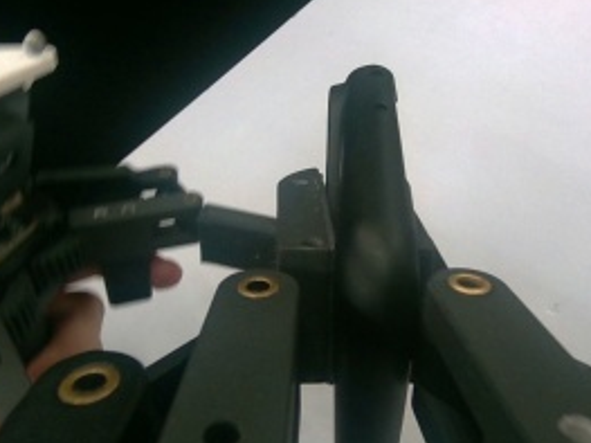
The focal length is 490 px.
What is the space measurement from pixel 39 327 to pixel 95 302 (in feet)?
0.106

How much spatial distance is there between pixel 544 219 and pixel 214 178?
0.259 m

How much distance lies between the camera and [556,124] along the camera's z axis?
0.294 metres

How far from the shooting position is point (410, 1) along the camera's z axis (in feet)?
1.481

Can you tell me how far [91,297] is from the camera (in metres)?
0.202

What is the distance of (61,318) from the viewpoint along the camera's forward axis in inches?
7.51

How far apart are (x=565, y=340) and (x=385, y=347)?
7.20 inches

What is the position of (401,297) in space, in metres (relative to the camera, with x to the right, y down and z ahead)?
(0.016, 0.012, 0.074)

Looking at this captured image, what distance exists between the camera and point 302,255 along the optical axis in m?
0.082

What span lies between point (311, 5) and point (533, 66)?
0.928 feet

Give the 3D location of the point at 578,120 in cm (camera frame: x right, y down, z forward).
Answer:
(16.9, -6.0, 28.9)

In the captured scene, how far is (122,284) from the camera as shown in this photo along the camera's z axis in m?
0.187

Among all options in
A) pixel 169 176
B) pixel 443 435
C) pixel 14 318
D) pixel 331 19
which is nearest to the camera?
pixel 443 435

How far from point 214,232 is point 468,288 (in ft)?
0.392

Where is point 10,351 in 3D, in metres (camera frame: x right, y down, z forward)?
(-0.077, 0.035, 0.131)

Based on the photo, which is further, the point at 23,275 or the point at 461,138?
the point at 461,138

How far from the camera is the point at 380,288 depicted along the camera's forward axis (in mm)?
74

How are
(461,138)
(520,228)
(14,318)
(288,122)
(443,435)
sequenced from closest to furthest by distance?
1. (443,435)
2. (14,318)
3. (520,228)
4. (461,138)
5. (288,122)

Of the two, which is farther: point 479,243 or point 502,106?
point 502,106

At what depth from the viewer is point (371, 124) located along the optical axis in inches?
4.01

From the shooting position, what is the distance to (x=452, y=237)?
27.9cm

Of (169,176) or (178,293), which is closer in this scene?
(169,176)
